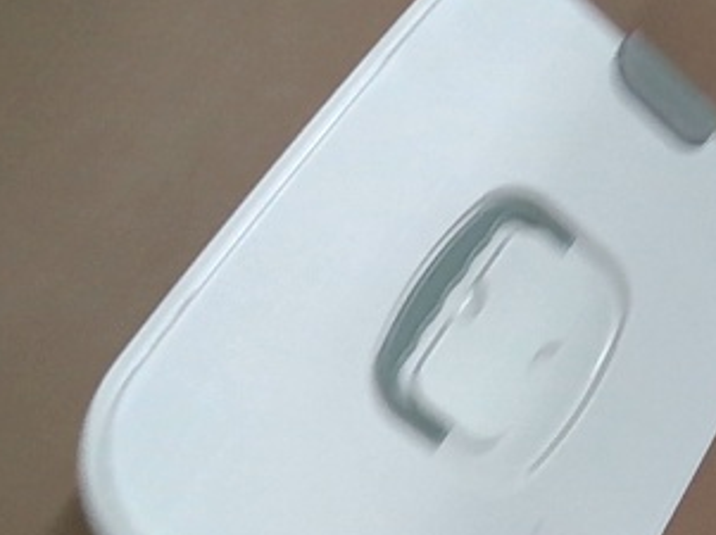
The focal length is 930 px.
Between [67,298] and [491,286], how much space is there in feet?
0.767

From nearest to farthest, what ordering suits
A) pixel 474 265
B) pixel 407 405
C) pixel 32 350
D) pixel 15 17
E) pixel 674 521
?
pixel 407 405, pixel 474 265, pixel 32 350, pixel 15 17, pixel 674 521

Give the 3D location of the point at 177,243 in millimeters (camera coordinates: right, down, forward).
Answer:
(-98, -12, 545)

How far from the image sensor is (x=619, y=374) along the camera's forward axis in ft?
1.423

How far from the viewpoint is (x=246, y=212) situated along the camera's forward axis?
1.313 feet

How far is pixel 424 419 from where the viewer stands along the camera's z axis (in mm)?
401

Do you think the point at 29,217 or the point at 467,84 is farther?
the point at 29,217

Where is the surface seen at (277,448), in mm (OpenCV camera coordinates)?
(-32, 74, 380)

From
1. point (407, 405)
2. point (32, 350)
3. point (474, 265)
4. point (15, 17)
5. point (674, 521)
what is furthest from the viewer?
point (674, 521)

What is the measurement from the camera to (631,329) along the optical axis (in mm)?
441

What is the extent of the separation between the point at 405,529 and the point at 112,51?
0.326 m

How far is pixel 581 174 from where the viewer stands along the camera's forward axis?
453 millimetres

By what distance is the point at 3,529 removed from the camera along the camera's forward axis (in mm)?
487

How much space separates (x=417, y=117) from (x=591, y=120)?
0.094m

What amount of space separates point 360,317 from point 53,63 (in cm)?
25.5

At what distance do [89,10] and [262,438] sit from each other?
0.298 meters

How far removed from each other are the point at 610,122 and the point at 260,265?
196 mm

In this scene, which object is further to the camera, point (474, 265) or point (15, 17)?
point (15, 17)

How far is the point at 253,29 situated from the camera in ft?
1.922

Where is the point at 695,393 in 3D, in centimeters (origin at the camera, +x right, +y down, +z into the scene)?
(17.0, 6.3, 44.2)

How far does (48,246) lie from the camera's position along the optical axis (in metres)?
0.526

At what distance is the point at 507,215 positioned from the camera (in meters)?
0.437

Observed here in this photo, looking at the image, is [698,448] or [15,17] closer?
[698,448]
